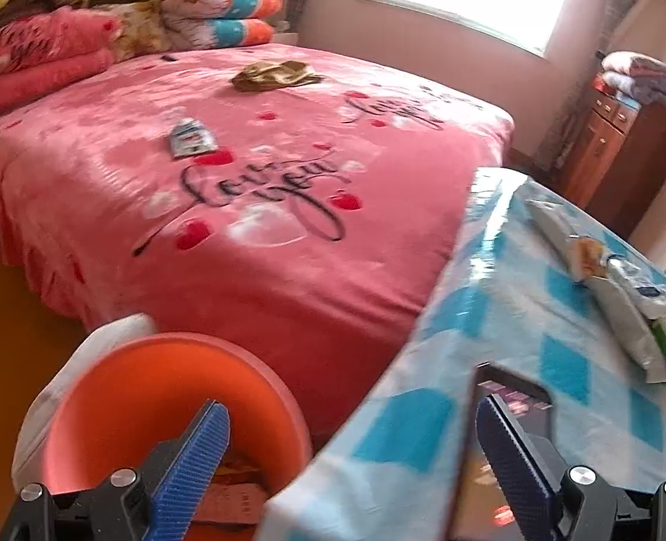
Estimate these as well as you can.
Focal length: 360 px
At what distance from the camera does pixel [404, 277] appear?
I'd say 442 mm.

Depth of pixel [248, 473] from the viewer?
Its depth is about 346 mm.

Not the pixel distance, the real one: how far is pixel [561, 307] from pixel [120, 57]?
1867 mm or so.

